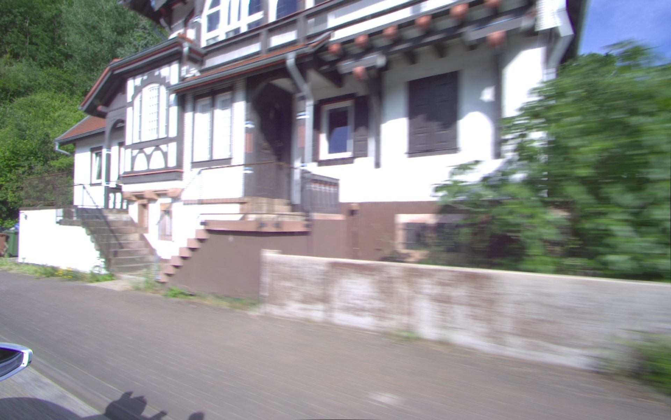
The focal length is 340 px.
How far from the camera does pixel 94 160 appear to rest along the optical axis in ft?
47.5

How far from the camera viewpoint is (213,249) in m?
6.41

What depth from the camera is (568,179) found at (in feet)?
12.4

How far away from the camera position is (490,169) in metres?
6.34

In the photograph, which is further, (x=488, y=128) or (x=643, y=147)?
(x=488, y=128)

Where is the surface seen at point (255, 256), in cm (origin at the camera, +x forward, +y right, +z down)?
(586, -137, 65)

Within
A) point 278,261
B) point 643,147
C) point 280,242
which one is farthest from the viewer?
point 280,242

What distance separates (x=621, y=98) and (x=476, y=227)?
2329 mm

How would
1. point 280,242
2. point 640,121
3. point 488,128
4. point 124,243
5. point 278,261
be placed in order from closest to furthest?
point 640,121 < point 278,261 < point 280,242 < point 488,128 < point 124,243

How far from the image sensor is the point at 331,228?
742 cm

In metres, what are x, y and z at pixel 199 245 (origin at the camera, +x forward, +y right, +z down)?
(6.66, -2.66, 0.55)

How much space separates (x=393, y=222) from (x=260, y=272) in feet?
9.76

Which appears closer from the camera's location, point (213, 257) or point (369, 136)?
point (213, 257)

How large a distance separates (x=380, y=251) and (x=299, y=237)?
1.92 meters

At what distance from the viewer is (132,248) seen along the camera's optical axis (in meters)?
9.09

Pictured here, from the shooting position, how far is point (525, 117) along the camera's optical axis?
4565 mm

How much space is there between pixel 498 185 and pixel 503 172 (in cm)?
21

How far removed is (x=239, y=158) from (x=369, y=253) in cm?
348

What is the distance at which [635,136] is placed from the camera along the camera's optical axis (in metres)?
3.80

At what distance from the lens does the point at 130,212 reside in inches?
387

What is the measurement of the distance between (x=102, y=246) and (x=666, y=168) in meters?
10.4

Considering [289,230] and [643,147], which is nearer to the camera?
[643,147]

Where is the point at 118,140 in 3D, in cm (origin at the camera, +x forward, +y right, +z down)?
(1334, -843, -283)
